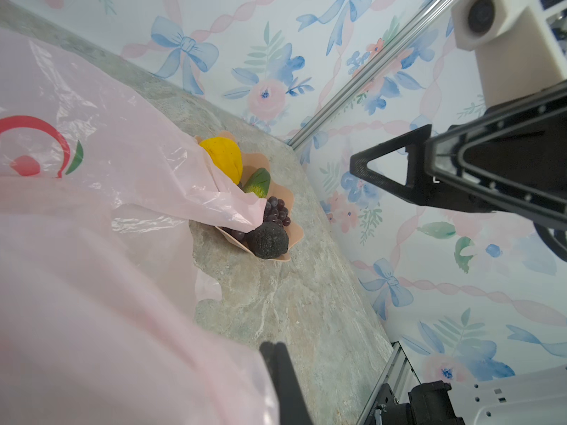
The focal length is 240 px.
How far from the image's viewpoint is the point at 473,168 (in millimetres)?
122

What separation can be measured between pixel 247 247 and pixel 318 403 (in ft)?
0.873

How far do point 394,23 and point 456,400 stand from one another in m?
0.856

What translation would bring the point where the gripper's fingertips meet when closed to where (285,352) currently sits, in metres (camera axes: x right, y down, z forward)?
(0.003, -0.005, -0.010)

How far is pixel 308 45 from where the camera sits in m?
0.645

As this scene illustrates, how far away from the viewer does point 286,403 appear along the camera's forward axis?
0.205ft

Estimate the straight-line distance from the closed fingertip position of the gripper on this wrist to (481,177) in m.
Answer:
0.126

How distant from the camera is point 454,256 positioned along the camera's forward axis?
2.166 ft

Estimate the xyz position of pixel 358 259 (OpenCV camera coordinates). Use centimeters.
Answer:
(25.5, 15.3, 81.7)

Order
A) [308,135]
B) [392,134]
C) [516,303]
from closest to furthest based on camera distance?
1. [516,303]
2. [392,134]
3. [308,135]

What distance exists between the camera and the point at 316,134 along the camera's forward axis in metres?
0.932

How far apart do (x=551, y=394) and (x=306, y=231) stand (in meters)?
0.482

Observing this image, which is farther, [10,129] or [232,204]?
[232,204]

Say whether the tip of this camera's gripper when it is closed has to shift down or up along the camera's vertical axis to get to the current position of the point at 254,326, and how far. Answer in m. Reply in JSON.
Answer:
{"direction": "down", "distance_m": 0.112}

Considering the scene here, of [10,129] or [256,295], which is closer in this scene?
[10,129]

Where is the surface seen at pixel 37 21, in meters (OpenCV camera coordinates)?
(-0.367, -0.268, 0.348)

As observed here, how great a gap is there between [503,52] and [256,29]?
0.536 meters

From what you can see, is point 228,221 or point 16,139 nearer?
point 16,139

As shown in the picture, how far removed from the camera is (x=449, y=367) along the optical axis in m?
0.661

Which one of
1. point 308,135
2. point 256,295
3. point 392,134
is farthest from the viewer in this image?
point 308,135

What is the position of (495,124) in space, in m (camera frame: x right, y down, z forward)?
(0.104, -0.040, 0.120)

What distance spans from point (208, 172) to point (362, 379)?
0.506m

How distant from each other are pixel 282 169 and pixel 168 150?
0.553 meters

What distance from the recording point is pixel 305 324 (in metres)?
0.451

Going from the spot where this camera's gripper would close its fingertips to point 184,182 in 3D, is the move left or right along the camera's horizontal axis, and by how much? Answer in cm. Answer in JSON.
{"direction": "left", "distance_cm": 9.3}

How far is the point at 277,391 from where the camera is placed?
0.067 m

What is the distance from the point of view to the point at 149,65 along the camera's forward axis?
50.3 cm
